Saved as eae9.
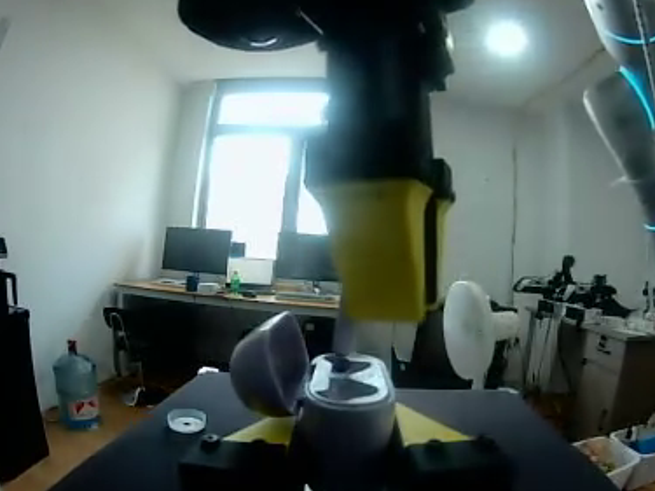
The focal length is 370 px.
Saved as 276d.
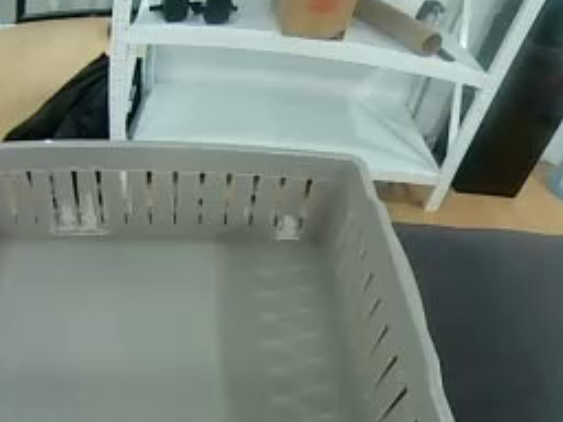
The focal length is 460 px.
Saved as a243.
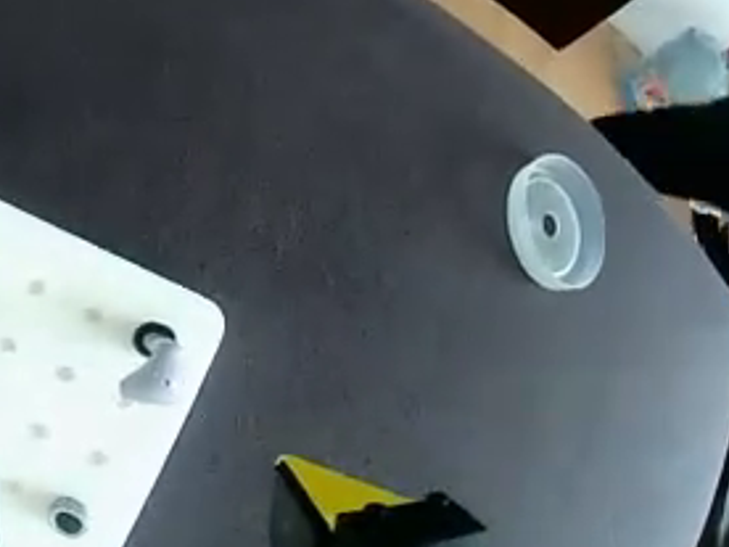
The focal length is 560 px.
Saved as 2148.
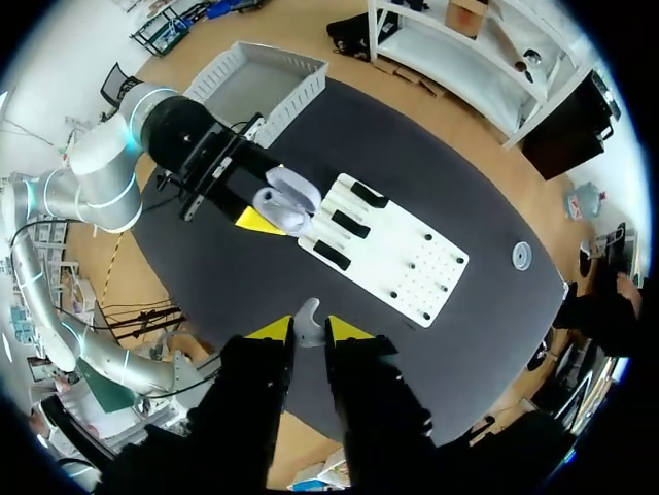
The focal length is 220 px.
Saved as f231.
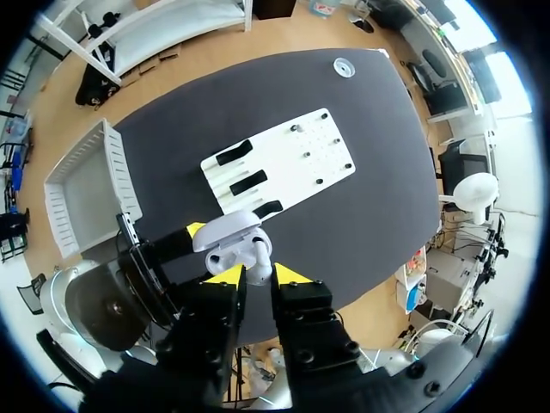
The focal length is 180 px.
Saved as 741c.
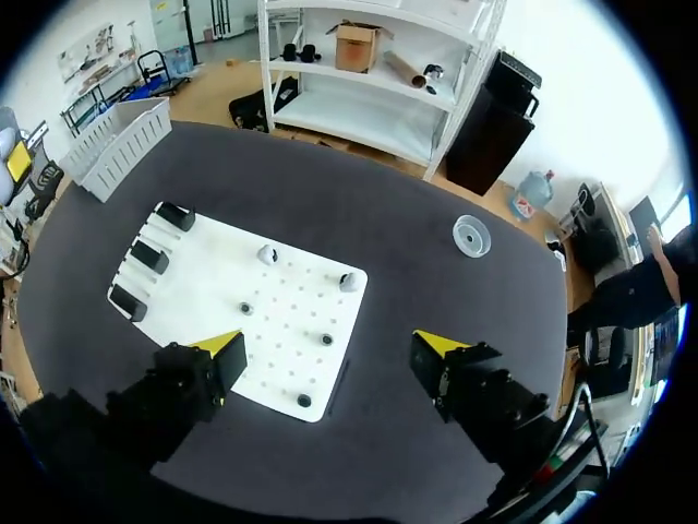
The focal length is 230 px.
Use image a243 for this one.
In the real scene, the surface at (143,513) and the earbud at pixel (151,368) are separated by 0.06 meters, point to point.
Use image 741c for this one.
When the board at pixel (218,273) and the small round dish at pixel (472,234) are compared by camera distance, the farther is the small round dish.
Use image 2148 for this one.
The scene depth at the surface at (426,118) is 1.10 meters.
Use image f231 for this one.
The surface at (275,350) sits 1.22 meters from the camera.
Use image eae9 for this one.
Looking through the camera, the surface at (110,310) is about 1.80 meters away.
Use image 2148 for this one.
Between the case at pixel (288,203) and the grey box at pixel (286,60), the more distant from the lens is the grey box.
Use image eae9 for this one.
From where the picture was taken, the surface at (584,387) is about 1.52 meters away.
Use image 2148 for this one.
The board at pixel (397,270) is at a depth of 0.36 meters.
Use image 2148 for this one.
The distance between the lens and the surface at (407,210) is 0.37 meters.
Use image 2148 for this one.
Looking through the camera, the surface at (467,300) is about 0.34 meters away.
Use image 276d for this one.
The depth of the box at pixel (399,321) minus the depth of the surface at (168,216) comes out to -0.12 meters.
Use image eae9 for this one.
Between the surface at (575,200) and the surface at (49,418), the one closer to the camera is the surface at (49,418).
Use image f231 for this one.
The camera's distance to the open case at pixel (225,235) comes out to 0.12 meters.
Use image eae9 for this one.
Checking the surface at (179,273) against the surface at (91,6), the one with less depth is the surface at (91,6).
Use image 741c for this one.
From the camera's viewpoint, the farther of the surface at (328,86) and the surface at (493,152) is the surface at (328,86).
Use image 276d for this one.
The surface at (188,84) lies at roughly 1.81 meters from the camera.
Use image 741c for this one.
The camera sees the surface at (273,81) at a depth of 1.49 meters.
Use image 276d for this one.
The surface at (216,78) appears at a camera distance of 1.83 meters.
